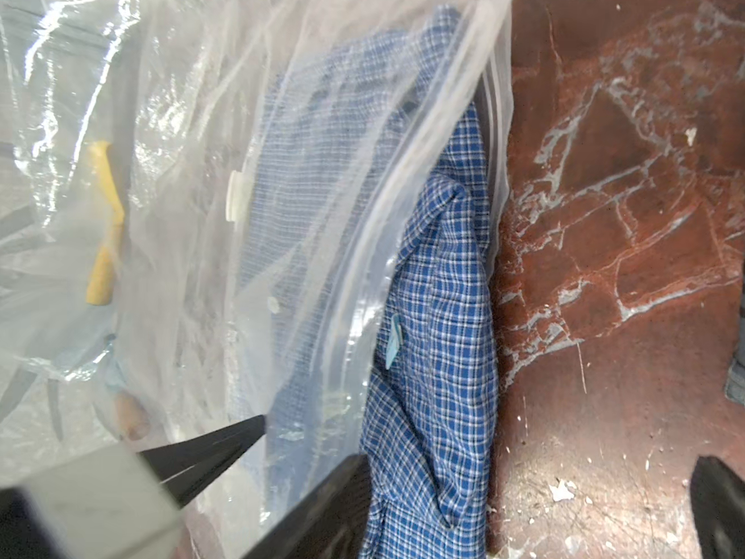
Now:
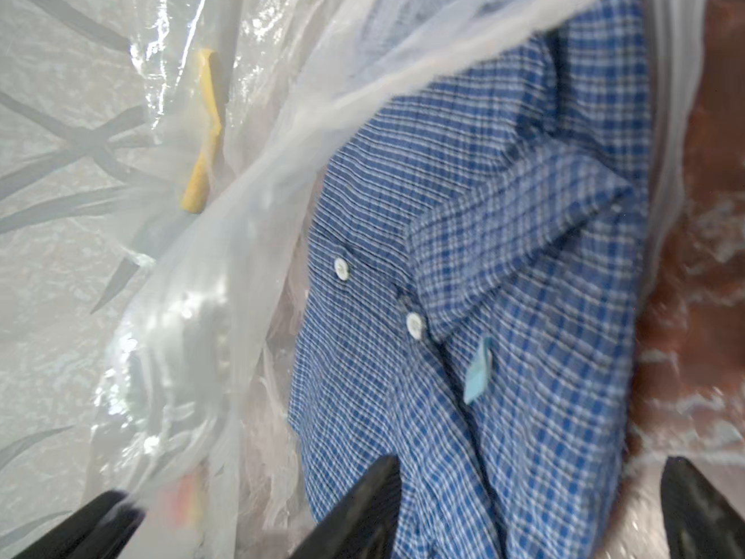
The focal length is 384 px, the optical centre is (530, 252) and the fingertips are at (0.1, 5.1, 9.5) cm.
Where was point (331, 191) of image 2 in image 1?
[255, 243]
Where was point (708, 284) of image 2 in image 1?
[530, 240]
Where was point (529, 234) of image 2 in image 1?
[409, 231]
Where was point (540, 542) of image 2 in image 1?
[453, 449]
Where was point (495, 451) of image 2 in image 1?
[415, 401]
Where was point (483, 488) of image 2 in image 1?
[411, 432]
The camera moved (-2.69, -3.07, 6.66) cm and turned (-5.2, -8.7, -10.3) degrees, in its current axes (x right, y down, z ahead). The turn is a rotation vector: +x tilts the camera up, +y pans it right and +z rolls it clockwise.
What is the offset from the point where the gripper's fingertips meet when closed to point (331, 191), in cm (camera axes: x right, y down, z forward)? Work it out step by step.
Match in image 1: (255, 243)
Lens distortion: small, but non-square pixels can throw off triangulation
Depth by eye ≈ 27.1 cm
Right of the camera ≈ -14.1 cm
Down from the camera ≈ -4.1 cm
From the fingertips = (right, down, depth) - fingertips = (-14.1, -4.1, 27.1) - (0.1, 5.1, 9.5) = (-14.2, -9.2, 17.6) cm
Between the fingers? no
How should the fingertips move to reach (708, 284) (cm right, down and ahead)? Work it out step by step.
Match in image 1: (530, 240)
Lens distortion: small
With the camera's turn undone = (530, 240) rotated by (5.2, 8.7, 10.3) degrees = (594, 210)
Shift in x = 594 - 708 = -114 px
Pixels from centre = 594 - 530 = 64 px
Depth = (focal length · move right - pixels from centre · move ahead) / shift = (384 · (-2.69) - 64 · 6.66) / (-114) = (-1032.96 - 426.24) / (-114) = -1459.2 / (-114) = 12.8 cm
Right of the camera = (x - centre x) · depth / focal length = (708 - 530) · 12.8 / 384 = 5.9 cm
Down from the camera = (y - centre y) · depth / focal length = (284 - 252) · 12.8 / 384 = 1.1 cm
From the fingertips = (right, down, depth) - fingertips = (5.9, 1.1, 12.8) - (0.1, 5.1, 9.5) = (5.8, -4.0, 3.3) cm
Between the fingers? no
